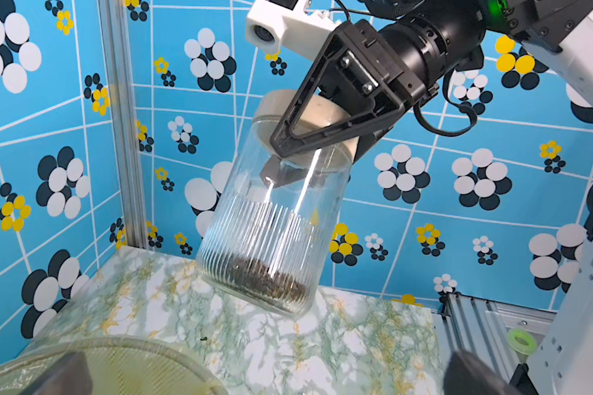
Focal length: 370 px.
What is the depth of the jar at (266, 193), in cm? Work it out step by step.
True size ~ 7.7 cm
Opposite edges: (228, 178), (336, 222)
Apparent size = sqrt((336 - 228)**2 + (222 - 178)**2) = 117 px
Distance from the camera = focal length * true size / apparent size = 370 * 7.7 / 117 = 24.4 cm
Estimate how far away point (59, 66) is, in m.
0.638
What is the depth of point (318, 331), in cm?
70.2
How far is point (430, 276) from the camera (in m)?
0.782
